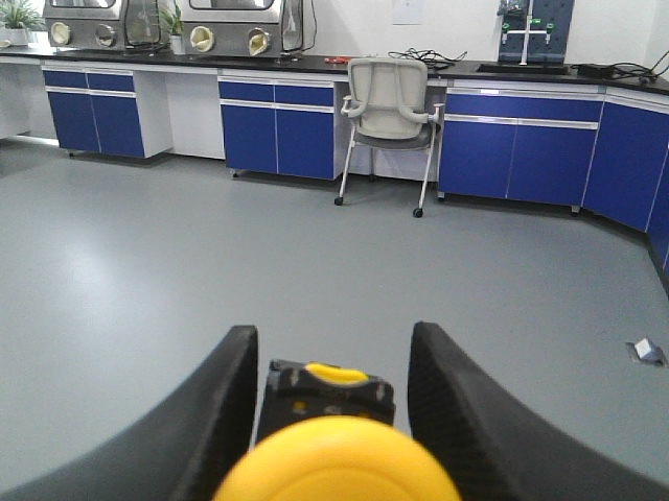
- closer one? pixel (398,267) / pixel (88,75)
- Pixel (398,267) is in front.
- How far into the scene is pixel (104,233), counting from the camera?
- Around 2.76 metres.
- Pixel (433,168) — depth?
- It's roughly 3.23 metres from the lens.
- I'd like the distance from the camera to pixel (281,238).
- Looks like 2.70 metres.
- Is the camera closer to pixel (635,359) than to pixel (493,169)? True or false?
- True
